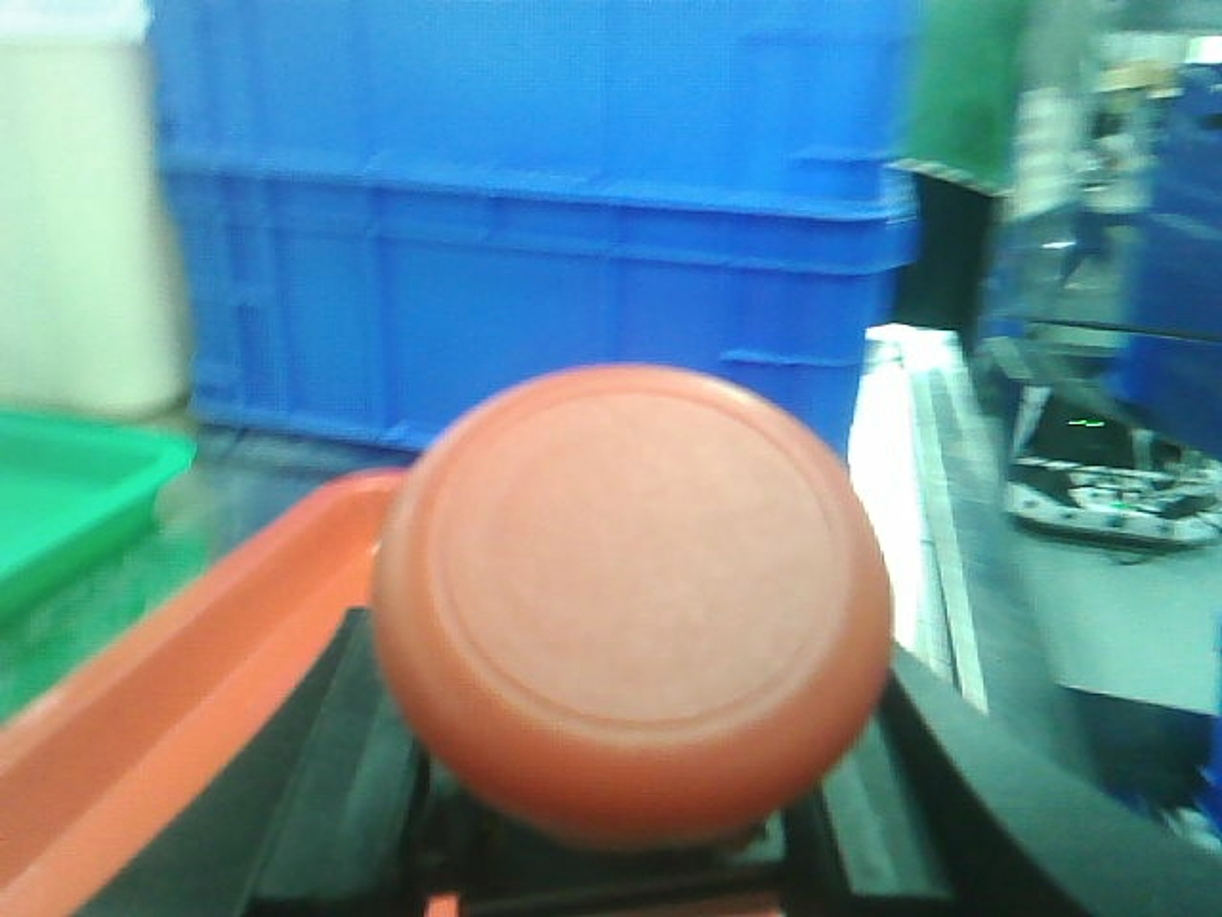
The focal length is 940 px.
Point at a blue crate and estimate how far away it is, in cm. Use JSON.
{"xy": [707, 100], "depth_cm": 45.6}
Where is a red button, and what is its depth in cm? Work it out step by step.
Pixel: (634, 600)
Edge pixels: (377, 607), (888, 607)
Apparent span = 888 − 377 = 511 px
Actual span ≈ 4.1 cm
Depth = focal length × actual span / apparent span = 940 × 4.1 / 511 = 7.5 cm
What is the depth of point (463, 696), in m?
0.070
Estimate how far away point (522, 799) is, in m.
0.068
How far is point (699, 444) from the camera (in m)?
0.086
